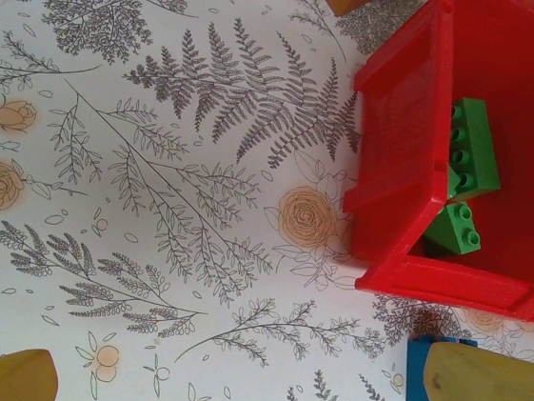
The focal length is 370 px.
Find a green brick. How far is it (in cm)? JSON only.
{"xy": [471, 148], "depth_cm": 24.0}
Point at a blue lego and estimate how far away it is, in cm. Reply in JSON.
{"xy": [418, 347], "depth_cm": 22.9}
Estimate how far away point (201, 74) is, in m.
0.232
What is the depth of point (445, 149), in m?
0.171
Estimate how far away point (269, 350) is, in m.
0.211
